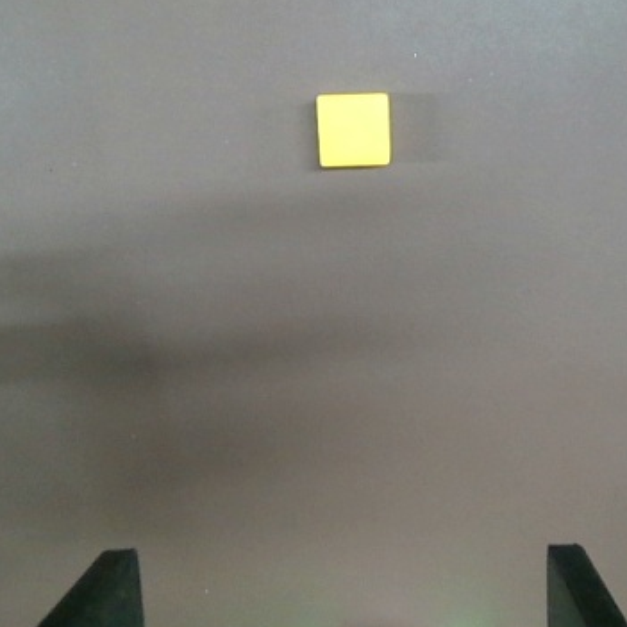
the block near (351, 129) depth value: 50.0 cm
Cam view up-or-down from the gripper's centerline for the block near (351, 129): up
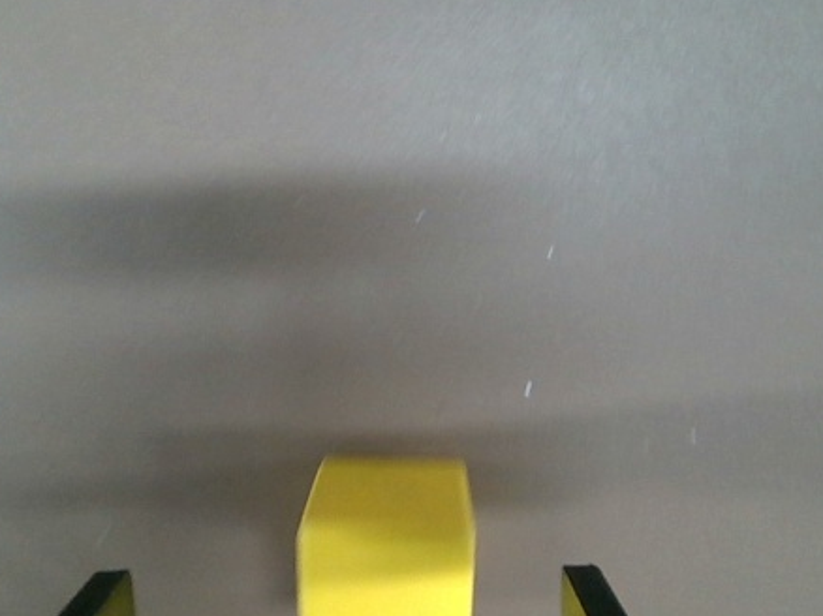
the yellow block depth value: 20.6 cm
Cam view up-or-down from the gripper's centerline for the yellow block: down
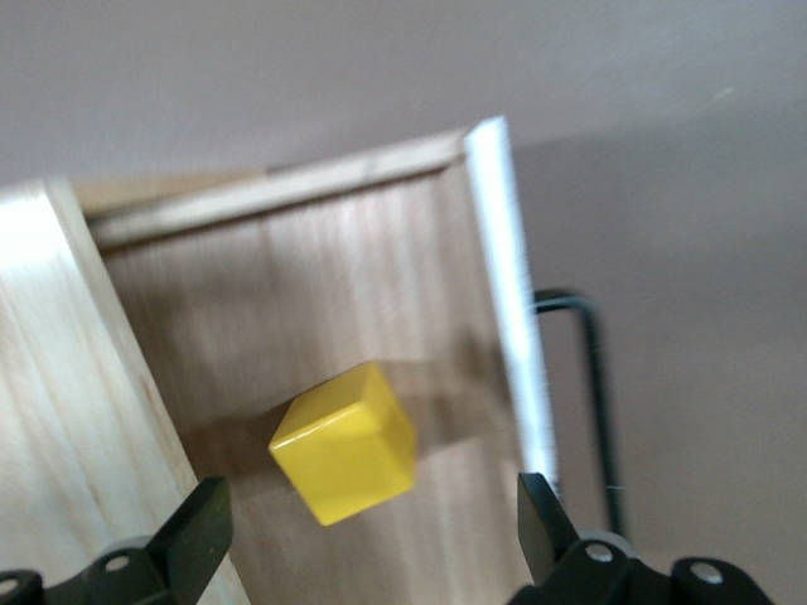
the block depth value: 21.0 cm
